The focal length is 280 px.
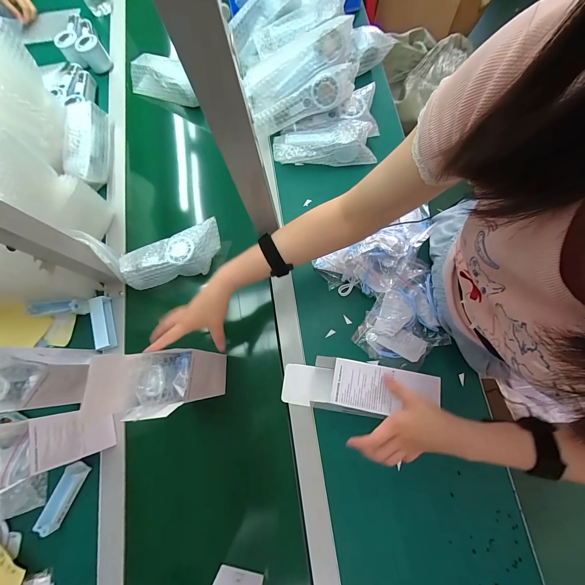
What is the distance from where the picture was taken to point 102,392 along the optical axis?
336 mm

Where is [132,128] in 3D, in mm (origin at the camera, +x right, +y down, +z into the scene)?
(-434, -445, 771)

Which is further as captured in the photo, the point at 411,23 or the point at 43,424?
the point at 411,23

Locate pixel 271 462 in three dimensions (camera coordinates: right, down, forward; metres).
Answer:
(-0.052, 0.427, 0.712)

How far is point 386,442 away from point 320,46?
66.5cm

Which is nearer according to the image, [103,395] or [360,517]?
[103,395]

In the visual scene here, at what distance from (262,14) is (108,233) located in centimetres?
56.5

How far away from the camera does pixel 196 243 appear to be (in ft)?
1.777

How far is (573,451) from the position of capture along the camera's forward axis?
0.957ft

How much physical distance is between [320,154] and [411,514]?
735 millimetres

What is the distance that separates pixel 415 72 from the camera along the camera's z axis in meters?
1.079

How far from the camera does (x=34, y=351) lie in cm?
41.4

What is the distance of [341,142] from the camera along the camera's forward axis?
0.566 m

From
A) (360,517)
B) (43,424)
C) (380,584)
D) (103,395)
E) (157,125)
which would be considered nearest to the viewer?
(103,395)

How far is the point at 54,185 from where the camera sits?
480 millimetres

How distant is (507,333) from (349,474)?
1.683ft

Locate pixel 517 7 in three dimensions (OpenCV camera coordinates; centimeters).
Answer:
(133.8, -169.3, 168.5)

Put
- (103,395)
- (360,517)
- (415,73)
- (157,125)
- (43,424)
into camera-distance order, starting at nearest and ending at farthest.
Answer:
(103,395)
(43,424)
(360,517)
(157,125)
(415,73)

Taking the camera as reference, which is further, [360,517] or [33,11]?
[33,11]

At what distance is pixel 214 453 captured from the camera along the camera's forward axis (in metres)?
0.691

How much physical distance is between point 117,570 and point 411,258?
78.8 centimetres

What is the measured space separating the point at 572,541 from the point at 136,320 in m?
1.997

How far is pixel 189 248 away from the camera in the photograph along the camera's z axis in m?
0.539
